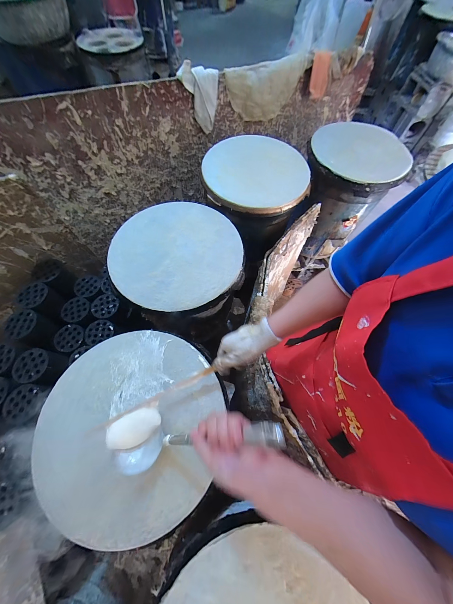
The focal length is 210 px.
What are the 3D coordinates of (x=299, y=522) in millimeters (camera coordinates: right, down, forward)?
(80, 241, 232)

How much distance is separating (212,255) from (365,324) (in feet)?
1.463

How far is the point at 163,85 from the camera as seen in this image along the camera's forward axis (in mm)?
752

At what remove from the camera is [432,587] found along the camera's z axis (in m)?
0.194

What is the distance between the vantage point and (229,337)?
0.436m

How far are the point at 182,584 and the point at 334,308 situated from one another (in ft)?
1.714

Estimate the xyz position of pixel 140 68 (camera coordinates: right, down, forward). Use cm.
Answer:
(-51.0, -139.0, 126.3)

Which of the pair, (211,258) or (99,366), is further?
(211,258)

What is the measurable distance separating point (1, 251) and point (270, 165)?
1023 mm

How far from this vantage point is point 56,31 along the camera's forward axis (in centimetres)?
121.9

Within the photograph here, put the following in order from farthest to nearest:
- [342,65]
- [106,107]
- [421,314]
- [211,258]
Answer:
[342,65] > [106,107] > [211,258] > [421,314]

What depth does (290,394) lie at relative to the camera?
51.4 cm

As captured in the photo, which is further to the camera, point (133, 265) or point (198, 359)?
point (133, 265)

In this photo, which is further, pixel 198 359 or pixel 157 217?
pixel 157 217

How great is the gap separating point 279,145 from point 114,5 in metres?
1.939

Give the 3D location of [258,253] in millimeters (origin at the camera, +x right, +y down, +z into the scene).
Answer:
(145, -225, 973)

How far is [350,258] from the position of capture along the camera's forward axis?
346mm

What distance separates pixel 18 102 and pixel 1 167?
0.243 metres

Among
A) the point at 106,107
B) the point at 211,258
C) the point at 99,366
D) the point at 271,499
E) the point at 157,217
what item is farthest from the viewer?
the point at 106,107

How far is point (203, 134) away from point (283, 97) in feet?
1.266

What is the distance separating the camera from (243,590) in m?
0.343

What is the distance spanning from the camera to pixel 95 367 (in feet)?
1.595

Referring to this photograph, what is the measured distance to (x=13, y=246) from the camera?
0.752m
